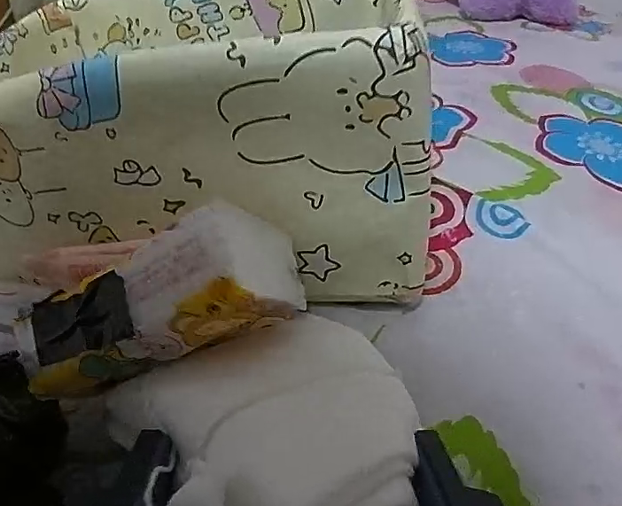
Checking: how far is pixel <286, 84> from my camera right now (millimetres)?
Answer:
Close to 139 millimetres.
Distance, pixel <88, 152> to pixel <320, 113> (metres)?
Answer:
approx 0.072 metres
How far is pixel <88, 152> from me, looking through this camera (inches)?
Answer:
The camera is 6.2 inches from pixel <88, 152>.
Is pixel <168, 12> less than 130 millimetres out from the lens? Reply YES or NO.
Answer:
NO
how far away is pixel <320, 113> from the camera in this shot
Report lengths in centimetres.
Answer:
Looks like 14.4 centimetres.
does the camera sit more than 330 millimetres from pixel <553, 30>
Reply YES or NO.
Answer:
YES
